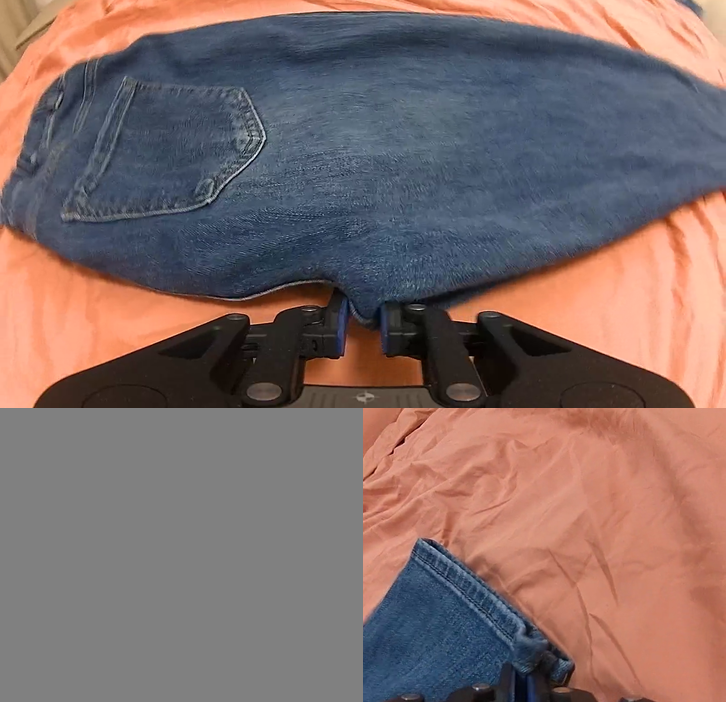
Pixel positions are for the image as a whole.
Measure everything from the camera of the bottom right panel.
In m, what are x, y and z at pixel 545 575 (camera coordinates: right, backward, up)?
(0.001, -0.186, -0.012)

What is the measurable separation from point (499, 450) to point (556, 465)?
0.087 meters

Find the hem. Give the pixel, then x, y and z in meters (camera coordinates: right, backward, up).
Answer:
[481,591], at (-0.034, -0.172, -0.020)

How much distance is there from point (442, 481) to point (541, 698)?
0.947ft

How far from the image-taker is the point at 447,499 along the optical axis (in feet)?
1.001

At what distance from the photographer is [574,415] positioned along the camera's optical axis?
0.258 metres

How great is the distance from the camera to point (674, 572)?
0.450 feet

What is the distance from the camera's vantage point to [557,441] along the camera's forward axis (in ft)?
0.882

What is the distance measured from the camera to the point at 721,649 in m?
0.107

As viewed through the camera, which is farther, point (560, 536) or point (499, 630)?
point (560, 536)

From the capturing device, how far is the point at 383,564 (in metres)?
0.316

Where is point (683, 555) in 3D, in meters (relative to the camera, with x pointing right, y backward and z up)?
(0.064, -0.138, 0.001)

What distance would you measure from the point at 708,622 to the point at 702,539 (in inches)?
1.55

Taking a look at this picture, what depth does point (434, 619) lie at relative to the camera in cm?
18.6

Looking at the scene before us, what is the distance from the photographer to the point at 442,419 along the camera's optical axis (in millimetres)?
579

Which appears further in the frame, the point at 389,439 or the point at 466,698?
the point at 389,439

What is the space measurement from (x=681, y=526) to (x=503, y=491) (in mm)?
162

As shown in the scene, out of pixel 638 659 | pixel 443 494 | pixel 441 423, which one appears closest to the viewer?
pixel 638 659
